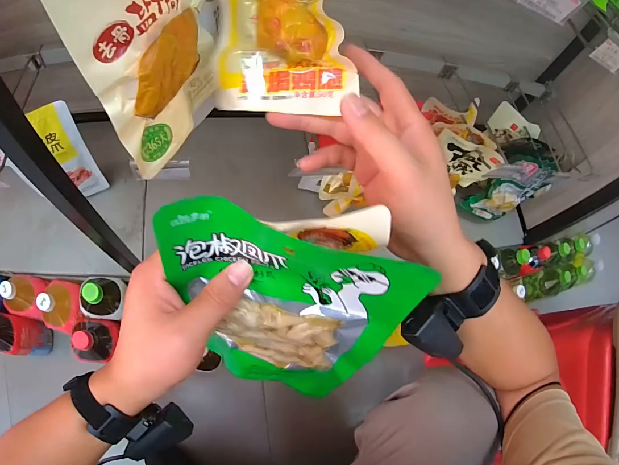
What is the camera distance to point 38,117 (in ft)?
1.15

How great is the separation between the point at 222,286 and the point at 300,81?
167mm

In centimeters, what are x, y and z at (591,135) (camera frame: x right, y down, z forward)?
(64.0, -19.0, 56.5)

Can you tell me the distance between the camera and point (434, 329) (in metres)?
0.26

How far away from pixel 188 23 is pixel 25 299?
0.55 metres

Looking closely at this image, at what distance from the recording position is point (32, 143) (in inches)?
6.74

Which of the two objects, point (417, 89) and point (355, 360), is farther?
point (417, 89)

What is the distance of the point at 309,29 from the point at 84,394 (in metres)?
0.33

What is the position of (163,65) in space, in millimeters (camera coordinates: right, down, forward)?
(-102, -117, 211)

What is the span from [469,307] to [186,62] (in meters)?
0.31

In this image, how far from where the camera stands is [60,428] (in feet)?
0.62

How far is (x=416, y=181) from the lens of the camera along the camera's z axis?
217mm

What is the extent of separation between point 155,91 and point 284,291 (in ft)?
0.58

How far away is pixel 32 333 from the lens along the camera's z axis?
460mm

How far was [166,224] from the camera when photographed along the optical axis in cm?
19.8

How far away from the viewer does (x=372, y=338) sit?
0.27 m

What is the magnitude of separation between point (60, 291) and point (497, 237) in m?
0.95

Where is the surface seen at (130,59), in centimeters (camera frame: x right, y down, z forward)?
(-11.5, -11.1, 18.4)

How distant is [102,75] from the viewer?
0.579 ft
